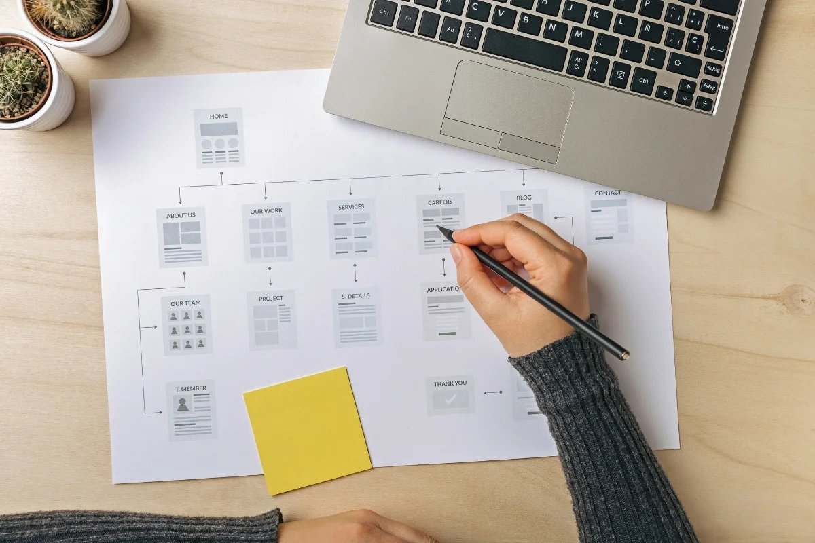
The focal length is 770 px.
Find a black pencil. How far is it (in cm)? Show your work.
Location: (546, 301)
Endpoints: (437, 227), (627, 356)
Apparent span = sqrt((627 - 437)^2 + (356 - 227)^2) = 230 px
Real span: about 15.6 cm
Depth = focal length * real span / apparent span = 770 * 15.6 / 230 = 52.2 cm
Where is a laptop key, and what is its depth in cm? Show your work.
Location: (524, 49)
Endpoints: (484, 39), (565, 60)
Apparent span = sqrt((565 - 484)^2 + (60 - 39)^2) = 84 px
Real span: about 6.0 cm
Depth = focal length * real span / apparent span = 770 * 6.0 / 84 = 55.0 cm
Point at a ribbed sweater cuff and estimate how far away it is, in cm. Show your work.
Location: (568, 372)
Endpoints: (523, 377), (610, 367)
Apparent span = sqrt((610 - 523)^2 + (377 - 367)^2) = 88 px
Real span: about 6.2 cm
Depth = focal length * real span / apparent span = 770 * 6.2 / 88 = 54.2 cm
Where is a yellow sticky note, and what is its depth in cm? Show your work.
Location: (307, 431)
Endpoints: (260, 455), (354, 406)
Apparent span = sqrt((354 - 260)^2 + (455 - 406)^2) = 106 px
Real span: about 8.0 cm
Depth = focal length * real span / apparent span = 770 * 8.0 / 106 = 58.1 cm
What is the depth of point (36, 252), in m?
0.58
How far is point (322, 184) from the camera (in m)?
0.58
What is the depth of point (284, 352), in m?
0.58
